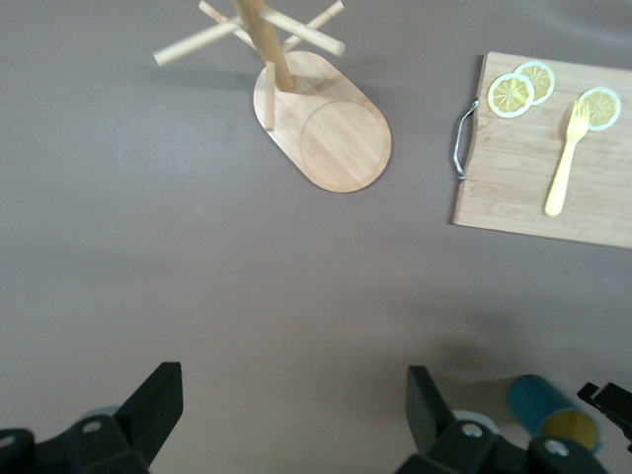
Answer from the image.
How far off is the spot at (59,192) from whoever took this picture? In cm, please.
56.9
How far from the camera would you say the spot at (473,149) is? In cm, please.
53.7
In this image, is the spot at (578,409) over 20 cm away from the camera? (Y/N)
Y
In the actual world, the spot at (146,415) is how far from the spot at (220,33)? In cm, please.
30.0
What is the distance between the camera and the spot at (266,26)? In cm, please.
32.6
Where along the depth axis is the spot at (319,309), counting from the camera? In cm, please.
58.7
Estimate how far from the lens the spot at (220,33) is. In cm, please.
31.4
What's the z-distance of the spot at (146,415) from the camera? In cm, please.
12.1
